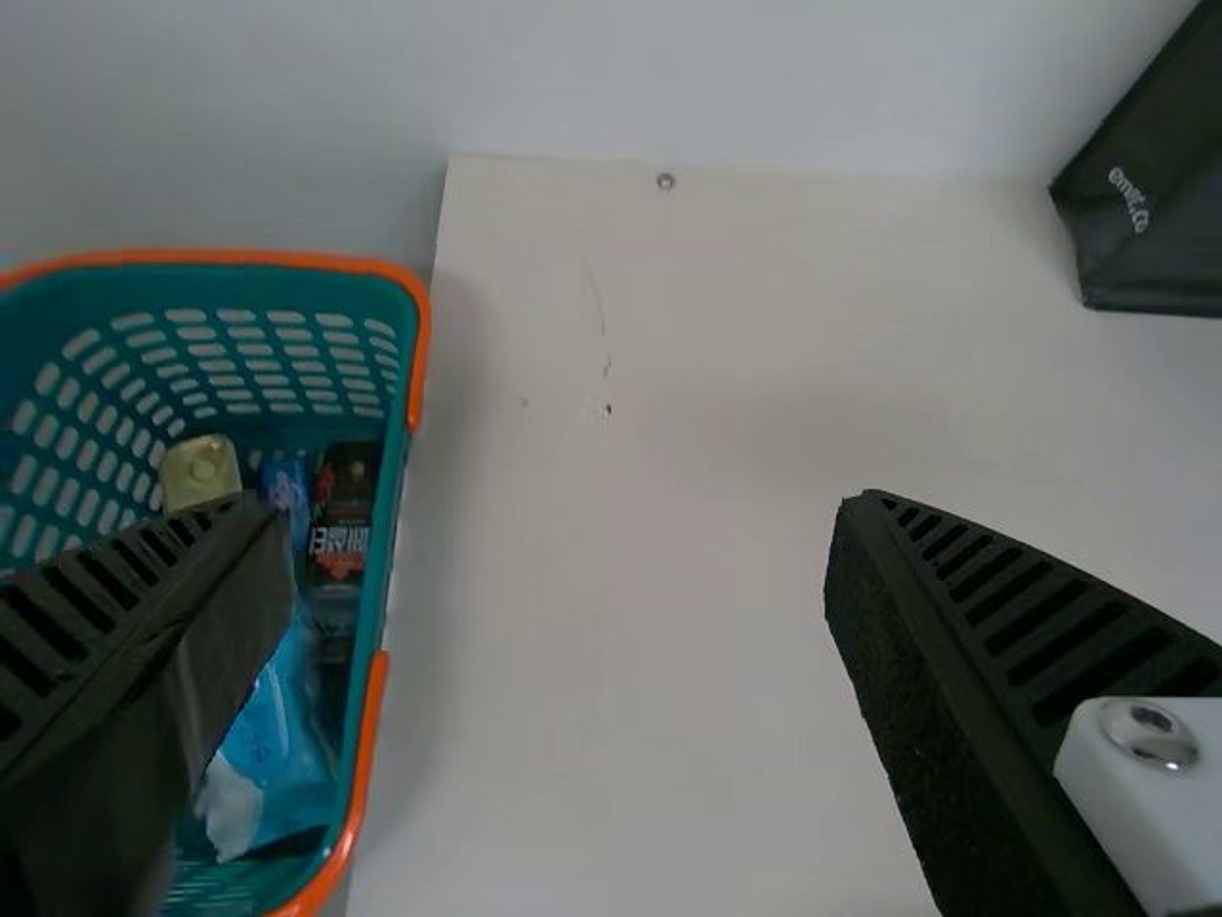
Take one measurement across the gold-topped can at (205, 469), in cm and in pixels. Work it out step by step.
Physical span ≈ 5.6 cm
Edge pixels: (160, 484), (235, 460)
Span in pixels = √((235 − 160)² + (484 − 460)²) = 79 px
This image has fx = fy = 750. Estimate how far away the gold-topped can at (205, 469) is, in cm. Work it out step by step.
Distance = focal length × physical span / span in pixels = 750 × 5.6 / 79 = 53.2 cm
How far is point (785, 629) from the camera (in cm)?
43.9
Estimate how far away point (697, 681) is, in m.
0.424
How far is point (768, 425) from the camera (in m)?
0.496
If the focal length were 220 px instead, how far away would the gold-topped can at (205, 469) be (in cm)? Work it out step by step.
Distance = focal length × physical span / span in pixels = 220 × 5.6 / 79 = 15.6 cm
